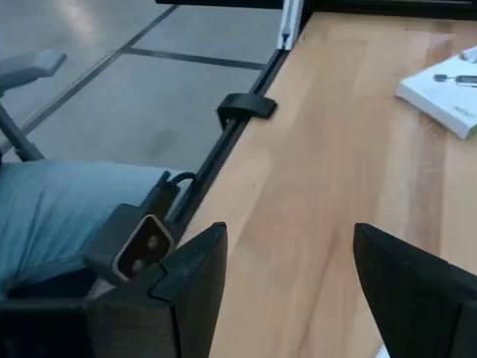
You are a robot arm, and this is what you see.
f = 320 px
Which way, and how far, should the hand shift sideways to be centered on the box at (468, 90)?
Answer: 187 mm right.
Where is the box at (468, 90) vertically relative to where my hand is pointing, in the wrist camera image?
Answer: 29 mm up.
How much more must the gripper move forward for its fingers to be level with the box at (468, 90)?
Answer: 216 mm.
